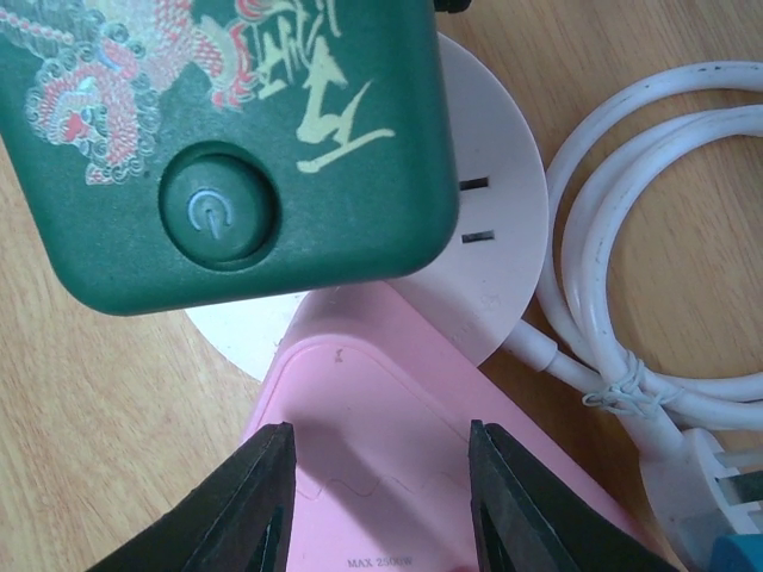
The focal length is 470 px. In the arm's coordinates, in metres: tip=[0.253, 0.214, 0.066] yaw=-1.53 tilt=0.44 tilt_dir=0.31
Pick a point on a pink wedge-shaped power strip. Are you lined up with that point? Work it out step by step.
Pink wedge-shaped power strip: pixel (379, 398)
Where the gripper would land: (384, 439)
Gap right in the picture ≈ -0.001 m
Gap up in the picture ≈ 0.009 m
Picture right, in the arm's axes = (cos(yaw), sin(yaw)) = (cos(-1.53), sin(-1.53)) = (0.041, -0.999)
Picture up, in the arm's axes = (-sin(yaw), cos(yaw)) = (0.999, 0.041)
Move = gap right × picture right + gap up × picture up = -0.001 × (0.041, -0.999) + 0.009 × (0.999, 0.041) = (0.009, 0.001) m
New position = tip + move = (0.253, 0.214) + (0.009, 0.001) = (0.262, 0.215) m
Length of the move = √(0.009² + 0.001²) = 0.009 m
Lined up (within 0.02 m)? 0.009 < 0.02, so yes
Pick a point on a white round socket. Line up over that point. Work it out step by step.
White round socket: pixel (472, 292)
Where the gripper would land: (384, 439)
Gap right in the picture ≈ 0.019 m
Gap up in the picture ≈ 0.031 m
Picture right, in the arm's axes = (cos(yaw), sin(yaw)) = (cos(-1.53), sin(-1.53)) = (0.041, -0.999)
Picture up, in the arm's axes = (-sin(yaw), cos(yaw)) = (0.999, 0.041)
Move = gap right × picture right + gap up × picture up = 0.019 × (0.041, -0.999) + 0.031 × (0.999, 0.041) = (0.032, -0.018) m
New position = tip + move = (0.253, 0.214) + (0.032, -0.018) = (0.285, 0.196) m
Length of the move = √(0.032² + (-0.018)²) = 0.037 m
Lined up already (within 0.02 m)? 0.037 ≥ 0.02, so no
